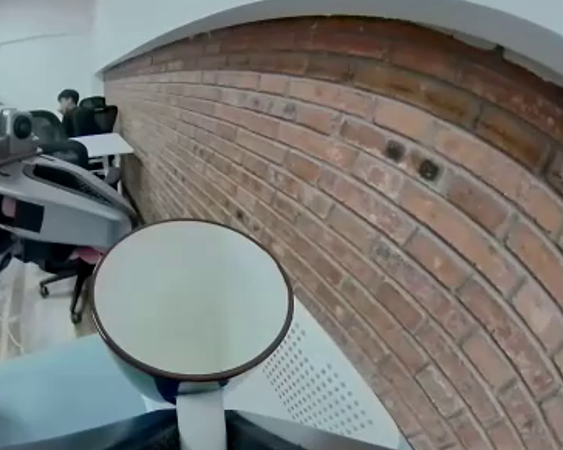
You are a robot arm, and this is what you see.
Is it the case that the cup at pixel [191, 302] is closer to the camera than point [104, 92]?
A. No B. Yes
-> B. Yes
